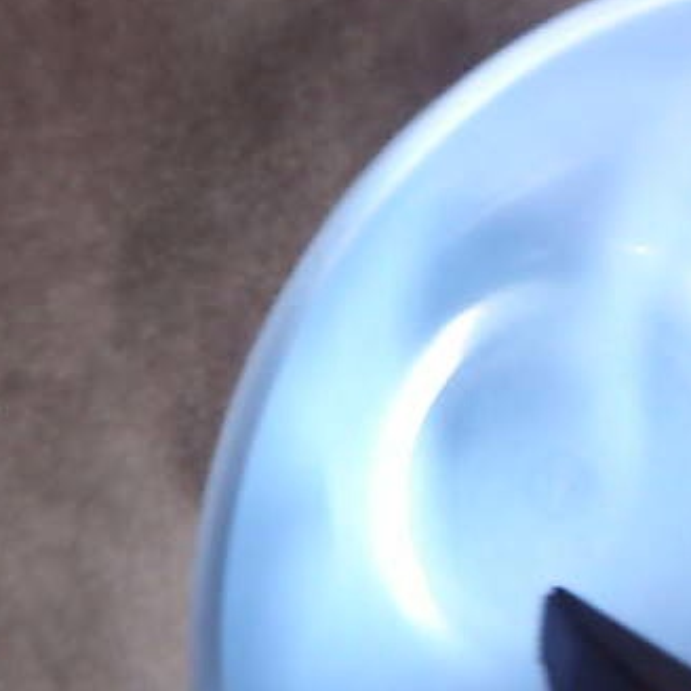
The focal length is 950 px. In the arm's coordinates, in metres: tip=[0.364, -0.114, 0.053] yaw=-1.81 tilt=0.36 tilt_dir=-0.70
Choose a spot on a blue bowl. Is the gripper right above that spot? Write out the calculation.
Blue bowl: pixel (588, 348)
Where the gripper would land: (267, 620)
Gap right in the image ≈ 0.051 m
Gap up in the image ≈ 0.035 m
Image right, in the arm's axes = (cos(yaw), sin(yaw)) = (cos(-1.81), sin(-1.81)) = (-0.237, -0.972)
Image up, in the arm's axes = (-sin(yaw), cos(yaw)) = (0.972, -0.237)
Move = gap right × image right + gap up × image up = 0.051 × (-0.237, -0.972) + 0.035 × (0.972, -0.237) = (0.022, -0.058) m
Goal = tip + move = (0.364, -0.114) + (0.022, -0.058) = (0.386, -0.172) m
Distance to move = √(0.022² + (-0.058)²) = 0.062 m
Lined up (within 0.02 m)? 0.062 ≥ 0.02, so no
